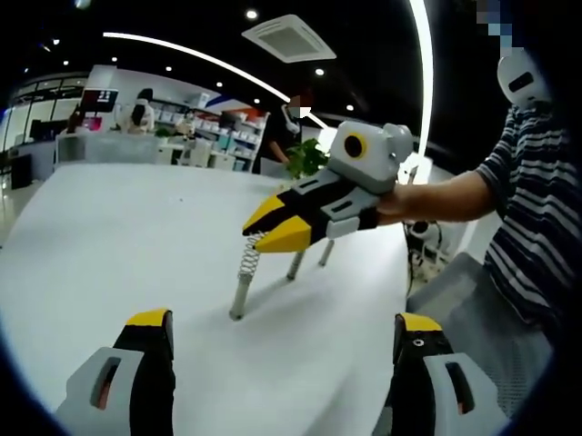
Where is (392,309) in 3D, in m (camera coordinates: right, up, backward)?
(0.195, -0.157, -0.296)

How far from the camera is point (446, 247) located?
2940mm

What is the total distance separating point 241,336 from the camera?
0.580 feet

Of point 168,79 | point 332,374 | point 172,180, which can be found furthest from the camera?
point 168,79

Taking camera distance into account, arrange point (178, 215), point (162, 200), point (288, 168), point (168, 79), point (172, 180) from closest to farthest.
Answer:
point (178, 215)
point (162, 200)
point (172, 180)
point (288, 168)
point (168, 79)

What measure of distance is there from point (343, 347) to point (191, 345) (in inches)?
6.82

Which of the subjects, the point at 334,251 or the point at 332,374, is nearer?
the point at 332,374

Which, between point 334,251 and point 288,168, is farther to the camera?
point 288,168

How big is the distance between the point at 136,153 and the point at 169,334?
3.723ft

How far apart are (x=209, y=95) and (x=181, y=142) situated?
265.8 cm

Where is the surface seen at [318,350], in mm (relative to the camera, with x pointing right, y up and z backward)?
(36, -143, -186)

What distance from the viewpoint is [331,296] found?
0.966 ft

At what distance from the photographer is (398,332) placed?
0.081m

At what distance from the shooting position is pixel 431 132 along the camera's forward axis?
9.620 ft

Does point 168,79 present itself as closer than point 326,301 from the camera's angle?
No

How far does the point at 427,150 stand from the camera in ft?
11.482

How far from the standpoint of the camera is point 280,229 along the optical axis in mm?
163

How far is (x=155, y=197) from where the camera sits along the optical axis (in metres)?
0.438

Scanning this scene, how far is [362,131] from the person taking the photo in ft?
0.540

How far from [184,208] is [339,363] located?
461 mm

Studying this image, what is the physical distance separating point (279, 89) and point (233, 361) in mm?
5191

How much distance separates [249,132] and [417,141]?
424.9 cm

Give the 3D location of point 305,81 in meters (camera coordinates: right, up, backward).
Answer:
(0.383, 3.150, -3.357)
